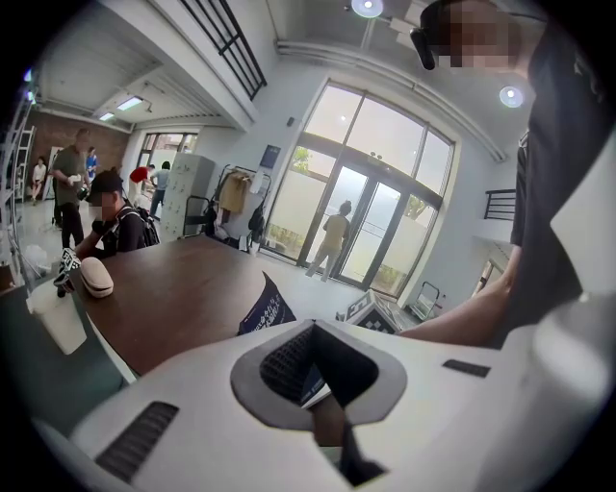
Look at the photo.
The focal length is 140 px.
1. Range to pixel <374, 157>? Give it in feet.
8.6 ft
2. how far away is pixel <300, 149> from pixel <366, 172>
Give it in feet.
4.8 ft
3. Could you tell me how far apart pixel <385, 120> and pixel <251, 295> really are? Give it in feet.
13.6 ft
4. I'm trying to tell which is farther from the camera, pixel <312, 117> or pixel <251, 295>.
pixel <312, 117>
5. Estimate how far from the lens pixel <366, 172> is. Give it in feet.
9.0 ft
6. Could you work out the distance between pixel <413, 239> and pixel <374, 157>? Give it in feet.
6.6 ft
